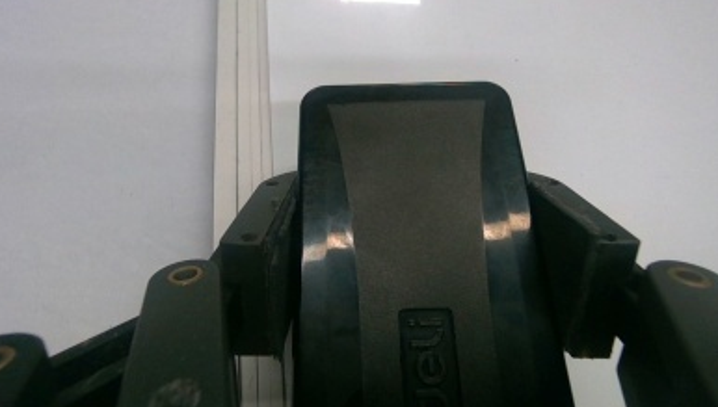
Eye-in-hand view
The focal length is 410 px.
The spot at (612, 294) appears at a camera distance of 7 centimetres.
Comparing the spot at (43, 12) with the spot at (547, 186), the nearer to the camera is the spot at (547, 186).
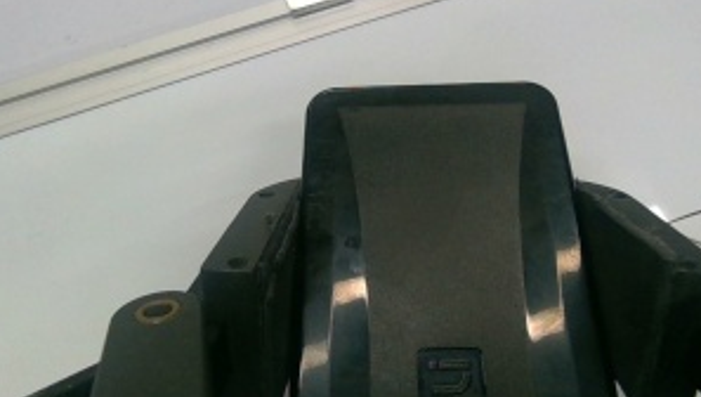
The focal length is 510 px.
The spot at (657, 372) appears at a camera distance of 7 centimetres.
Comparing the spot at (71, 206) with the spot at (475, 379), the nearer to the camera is the spot at (475, 379).
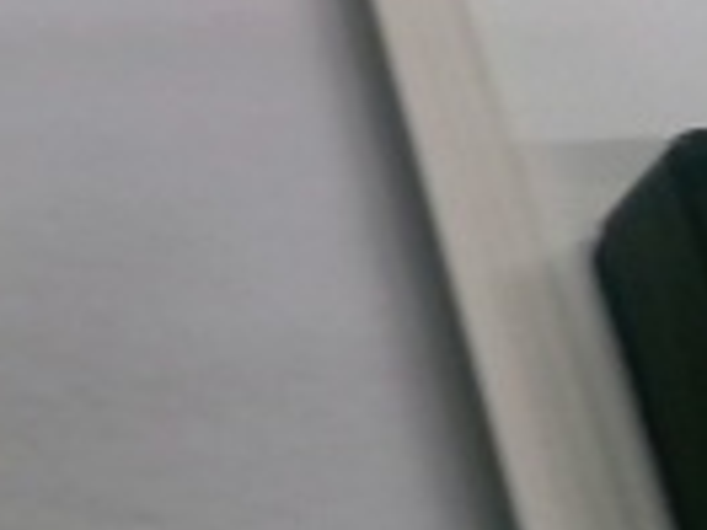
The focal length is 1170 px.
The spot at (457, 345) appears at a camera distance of 18 centimetres.
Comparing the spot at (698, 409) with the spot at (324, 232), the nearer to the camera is the spot at (698, 409).
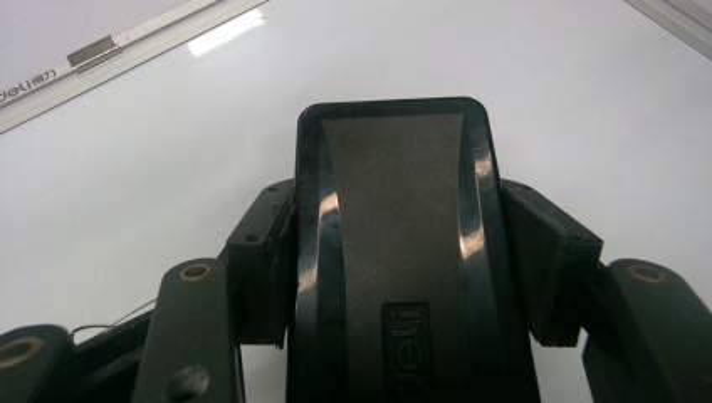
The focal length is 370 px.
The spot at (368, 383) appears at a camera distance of 7 centimetres.
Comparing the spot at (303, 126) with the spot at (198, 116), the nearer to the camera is the spot at (303, 126).
